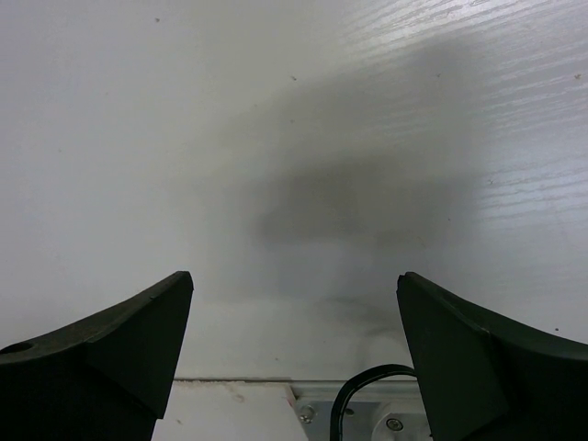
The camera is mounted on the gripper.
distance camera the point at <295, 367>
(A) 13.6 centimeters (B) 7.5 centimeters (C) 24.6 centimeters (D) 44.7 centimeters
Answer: (C) 24.6 centimeters
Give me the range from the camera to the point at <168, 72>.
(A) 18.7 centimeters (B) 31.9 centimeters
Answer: (A) 18.7 centimeters
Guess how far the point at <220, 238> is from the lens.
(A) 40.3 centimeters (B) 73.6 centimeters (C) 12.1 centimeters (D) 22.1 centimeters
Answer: (D) 22.1 centimeters
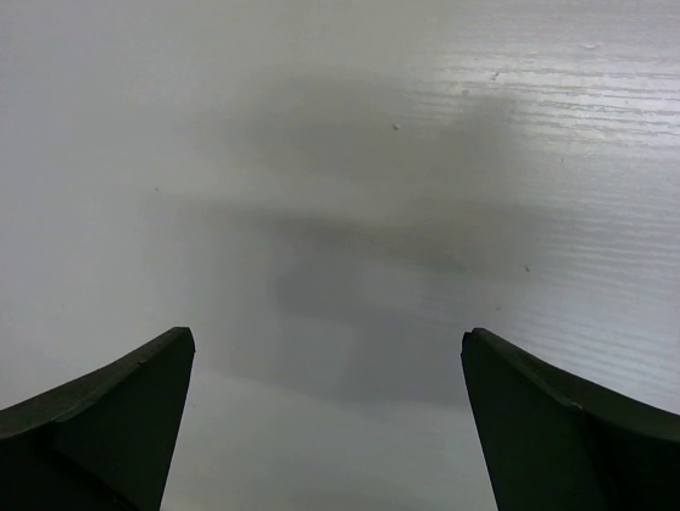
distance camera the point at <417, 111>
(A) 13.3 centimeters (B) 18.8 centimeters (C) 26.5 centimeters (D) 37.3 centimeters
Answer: (B) 18.8 centimeters
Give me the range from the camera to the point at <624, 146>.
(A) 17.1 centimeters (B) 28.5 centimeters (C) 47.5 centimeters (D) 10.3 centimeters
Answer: (A) 17.1 centimeters
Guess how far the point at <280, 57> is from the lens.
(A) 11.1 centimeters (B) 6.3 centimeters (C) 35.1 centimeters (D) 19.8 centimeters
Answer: (D) 19.8 centimeters
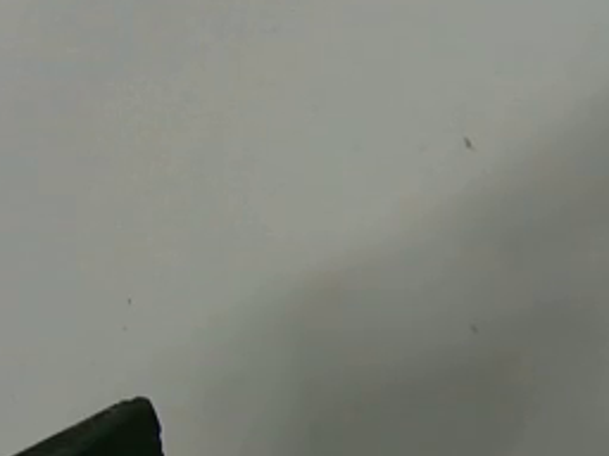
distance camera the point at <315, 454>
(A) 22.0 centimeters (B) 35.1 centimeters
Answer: (A) 22.0 centimeters
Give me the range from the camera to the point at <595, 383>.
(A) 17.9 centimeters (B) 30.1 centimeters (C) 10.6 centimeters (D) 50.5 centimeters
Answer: (A) 17.9 centimeters
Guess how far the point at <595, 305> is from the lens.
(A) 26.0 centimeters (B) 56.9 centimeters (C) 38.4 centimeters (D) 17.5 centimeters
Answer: (D) 17.5 centimeters
